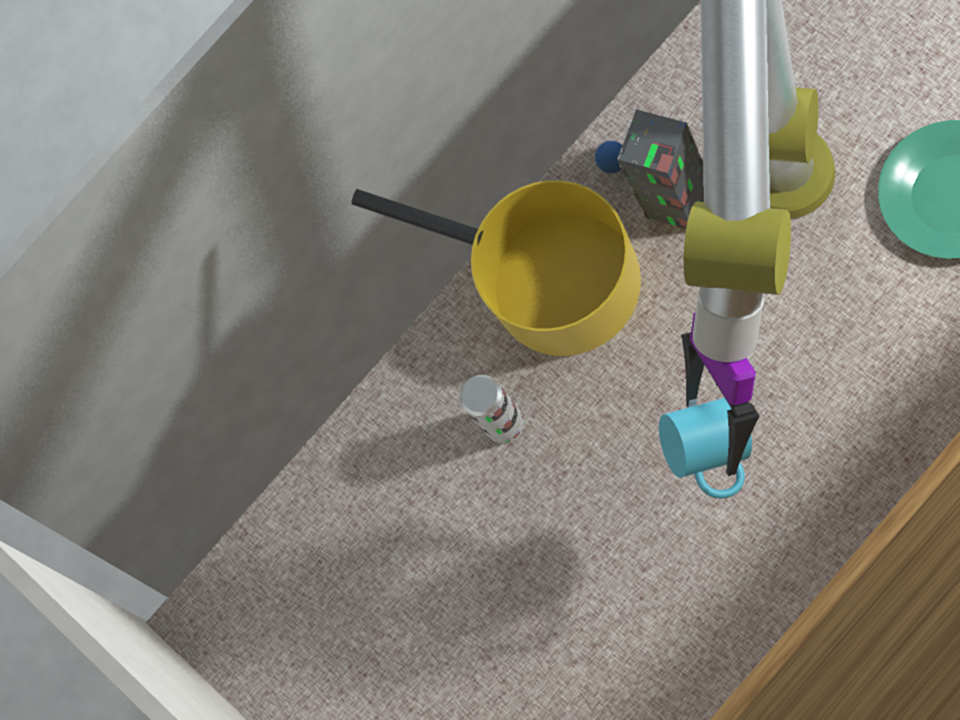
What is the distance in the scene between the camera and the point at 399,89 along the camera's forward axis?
347.5 cm

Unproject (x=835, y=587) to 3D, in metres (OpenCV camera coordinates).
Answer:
(0.362, 0.232, 2.531)

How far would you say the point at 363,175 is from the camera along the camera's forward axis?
3556 millimetres

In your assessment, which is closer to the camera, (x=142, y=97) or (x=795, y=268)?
(x=795, y=268)

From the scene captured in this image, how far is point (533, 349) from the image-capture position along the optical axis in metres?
3.197

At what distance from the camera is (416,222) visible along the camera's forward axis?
3153mm

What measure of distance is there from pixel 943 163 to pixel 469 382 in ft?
2.177

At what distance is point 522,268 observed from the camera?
323.3 cm

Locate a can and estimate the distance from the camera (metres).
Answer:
(491,408), 3.048 metres

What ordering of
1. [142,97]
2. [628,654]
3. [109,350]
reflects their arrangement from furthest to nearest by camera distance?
[142,97], [109,350], [628,654]

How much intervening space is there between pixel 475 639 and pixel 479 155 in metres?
0.959

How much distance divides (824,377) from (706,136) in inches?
22.81

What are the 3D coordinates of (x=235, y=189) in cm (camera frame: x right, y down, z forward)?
(-32.5, -22.7, 330.8)

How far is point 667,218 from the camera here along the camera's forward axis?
318.3 cm

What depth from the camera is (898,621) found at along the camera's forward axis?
2831mm

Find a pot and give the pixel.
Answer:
(544, 263)

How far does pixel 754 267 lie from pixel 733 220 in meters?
0.055

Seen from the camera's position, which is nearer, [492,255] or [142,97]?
[492,255]

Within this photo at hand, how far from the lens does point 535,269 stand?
3.228 m
